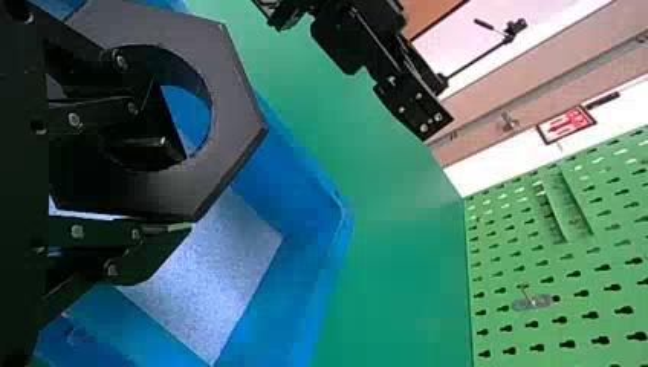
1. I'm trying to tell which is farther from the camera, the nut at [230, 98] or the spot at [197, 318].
That's the spot at [197, 318].
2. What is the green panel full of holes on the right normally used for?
Hanging tools or parts
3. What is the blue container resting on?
A green surface
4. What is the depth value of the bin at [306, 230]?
Its depth is about 36 cm.
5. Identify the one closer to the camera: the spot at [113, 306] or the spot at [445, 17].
Should be the spot at [113, 306].
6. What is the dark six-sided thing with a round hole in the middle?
It looks like a large black hexagonal nut or ring.
